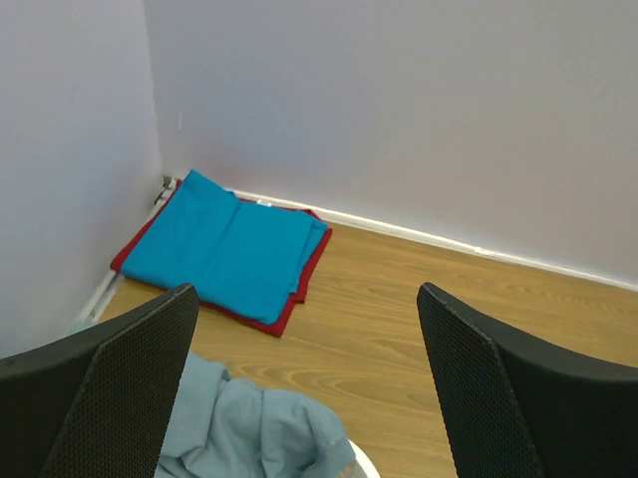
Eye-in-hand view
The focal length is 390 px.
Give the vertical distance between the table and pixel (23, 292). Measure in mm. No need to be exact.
It's 82 millimetres up.

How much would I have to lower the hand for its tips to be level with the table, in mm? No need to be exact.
I'd estimate 345 millimetres.

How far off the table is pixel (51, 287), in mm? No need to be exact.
Its height is 52 millimetres.

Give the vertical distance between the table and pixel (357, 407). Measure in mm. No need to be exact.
It's 0 millimetres up.

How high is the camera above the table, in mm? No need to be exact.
The camera is at 463 millimetres.

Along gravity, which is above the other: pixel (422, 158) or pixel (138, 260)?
Pixel (422, 158) is higher.

